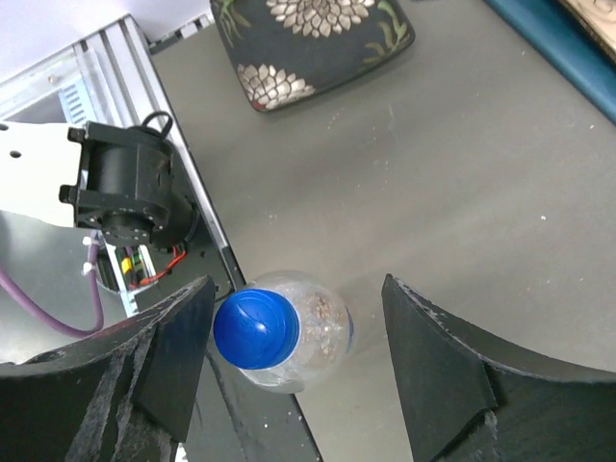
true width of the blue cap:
32 mm
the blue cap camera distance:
137 mm
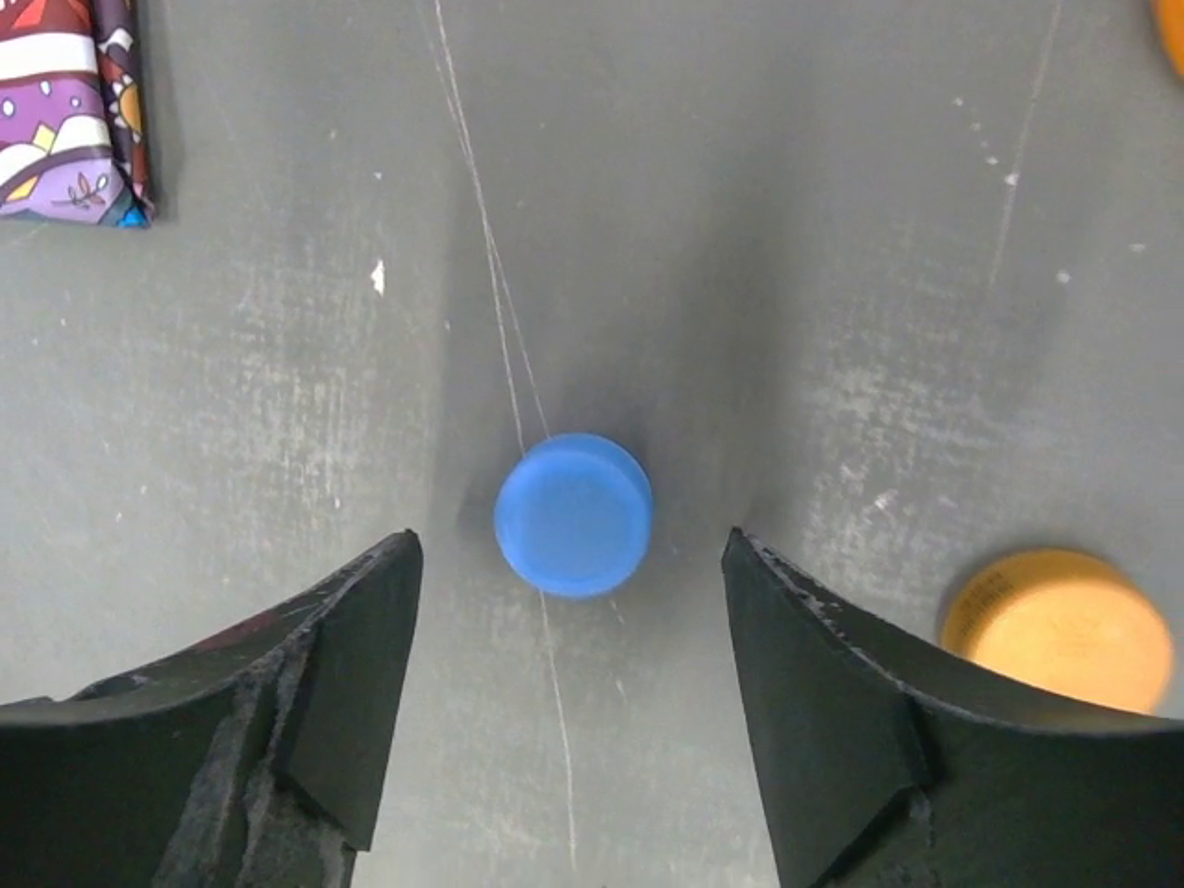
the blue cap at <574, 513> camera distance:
150 mm
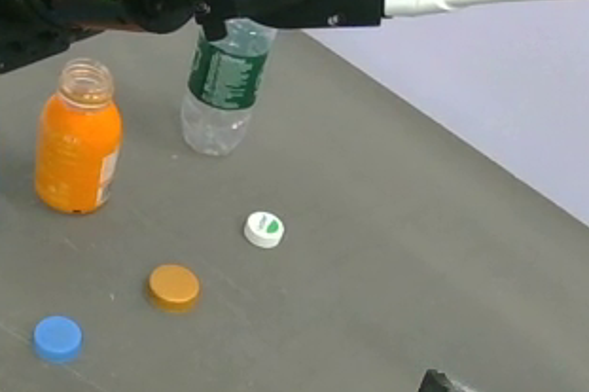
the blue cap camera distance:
511 mm
